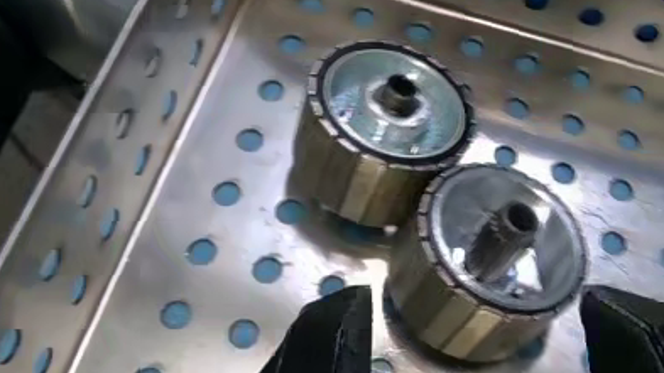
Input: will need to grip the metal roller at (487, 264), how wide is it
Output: The metal roller at (487, 264): about 3.0 cm.
